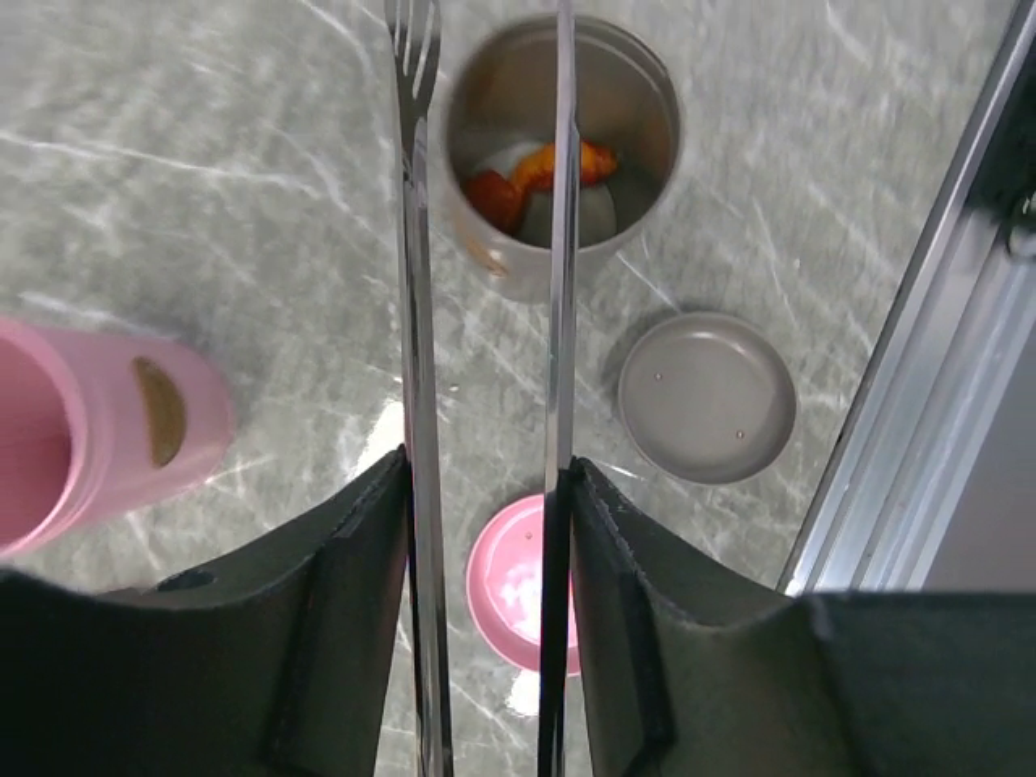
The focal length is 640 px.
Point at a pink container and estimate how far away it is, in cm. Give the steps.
Position in the image: (505, 567)
Edges: (502, 655), (505, 506)
Size in pixels = sqrt((505 - 502)^2 + (655 - 506)^2) = 149 px
Real size: about 9.2 cm
Depth = focal length * real size / size in pixels = 640 * 9.2 / 149 = 39.5 cm
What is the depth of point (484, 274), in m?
0.416
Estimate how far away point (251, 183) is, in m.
0.410
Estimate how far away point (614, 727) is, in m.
0.081
